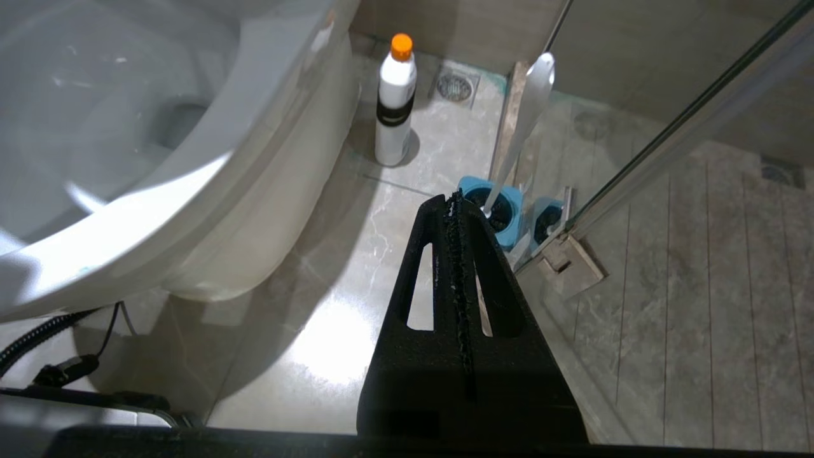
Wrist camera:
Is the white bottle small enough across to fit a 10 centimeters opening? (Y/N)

Y

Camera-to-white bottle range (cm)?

The distance between the lens and the white bottle is 61.7 centimeters.

